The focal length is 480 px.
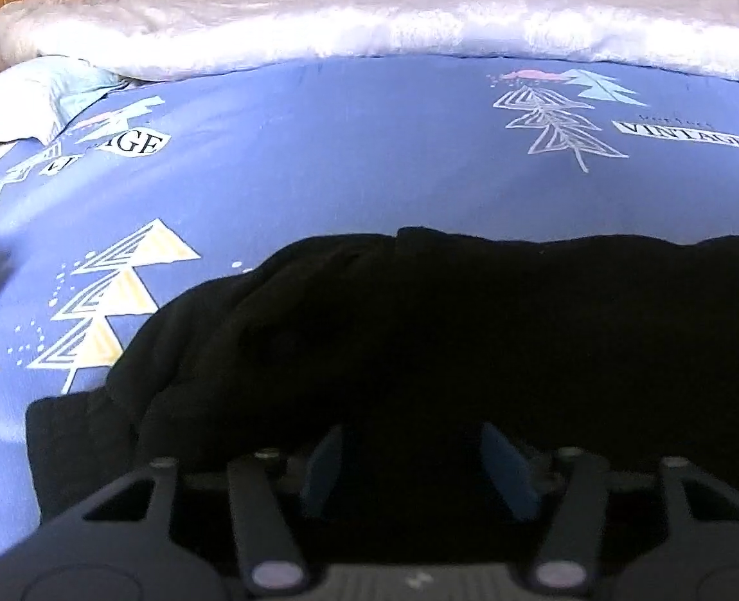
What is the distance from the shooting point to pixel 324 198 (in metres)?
0.275

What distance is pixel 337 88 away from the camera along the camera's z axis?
46.3 centimetres

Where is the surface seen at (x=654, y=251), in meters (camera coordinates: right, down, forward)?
(0.121, -0.022, 0.178)

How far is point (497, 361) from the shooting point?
15.4 cm

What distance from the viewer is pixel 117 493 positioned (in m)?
0.080

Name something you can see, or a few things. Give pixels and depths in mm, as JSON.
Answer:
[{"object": "white quilt", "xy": [407, 19], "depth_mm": 581}, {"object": "blue patterned bedsheet", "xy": [342, 167], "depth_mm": 305}]

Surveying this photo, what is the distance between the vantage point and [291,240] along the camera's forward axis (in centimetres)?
24.4

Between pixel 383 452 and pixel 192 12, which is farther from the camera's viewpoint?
pixel 192 12

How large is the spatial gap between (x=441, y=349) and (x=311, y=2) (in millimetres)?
779

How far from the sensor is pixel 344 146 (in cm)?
33.4

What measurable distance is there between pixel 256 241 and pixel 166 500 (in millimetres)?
184

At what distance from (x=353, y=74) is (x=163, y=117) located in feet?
0.715

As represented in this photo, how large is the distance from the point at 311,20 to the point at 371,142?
40.9 cm

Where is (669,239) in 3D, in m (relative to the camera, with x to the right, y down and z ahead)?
(0.159, -0.034, 0.218)

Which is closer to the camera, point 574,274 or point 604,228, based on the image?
point 574,274

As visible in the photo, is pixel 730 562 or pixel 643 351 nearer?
pixel 730 562

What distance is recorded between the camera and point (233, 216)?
0.270 meters

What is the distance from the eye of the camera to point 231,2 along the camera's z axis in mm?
891
